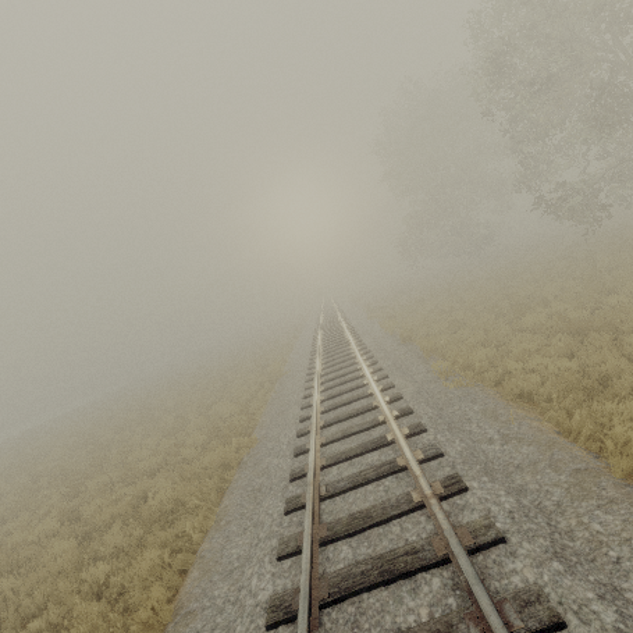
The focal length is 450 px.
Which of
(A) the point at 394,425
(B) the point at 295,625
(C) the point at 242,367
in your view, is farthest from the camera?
(C) the point at 242,367

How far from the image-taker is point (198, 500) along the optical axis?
9401 mm

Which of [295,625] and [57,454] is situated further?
[57,454]

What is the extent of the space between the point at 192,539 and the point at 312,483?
8.50 ft

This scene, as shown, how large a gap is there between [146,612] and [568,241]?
1194 inches

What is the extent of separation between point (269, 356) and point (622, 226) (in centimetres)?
2304

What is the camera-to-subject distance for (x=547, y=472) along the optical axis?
18.8 feet

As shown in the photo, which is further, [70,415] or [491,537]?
[70,415]

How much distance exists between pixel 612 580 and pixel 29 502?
15.4m

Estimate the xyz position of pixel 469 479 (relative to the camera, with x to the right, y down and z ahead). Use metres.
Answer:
(1.95, 2.03, 5.94)

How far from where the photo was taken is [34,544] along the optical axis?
409 inches

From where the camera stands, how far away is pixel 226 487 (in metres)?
10.1

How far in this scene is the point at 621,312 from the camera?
10.8 meters

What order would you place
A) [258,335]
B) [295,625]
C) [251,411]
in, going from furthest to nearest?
[258,335]
[251,411]
[295,625]

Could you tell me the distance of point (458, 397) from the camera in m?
9.31

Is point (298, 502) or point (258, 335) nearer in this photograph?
point (298, 502)

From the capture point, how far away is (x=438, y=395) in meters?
9.82

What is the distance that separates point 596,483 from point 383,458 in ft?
10.1

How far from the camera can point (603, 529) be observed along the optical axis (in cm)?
453

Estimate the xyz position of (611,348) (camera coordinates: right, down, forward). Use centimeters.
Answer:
(570, 57, 877)

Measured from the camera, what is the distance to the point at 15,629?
801 cm

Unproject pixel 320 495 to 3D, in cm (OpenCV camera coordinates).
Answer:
(6, 260, 690)
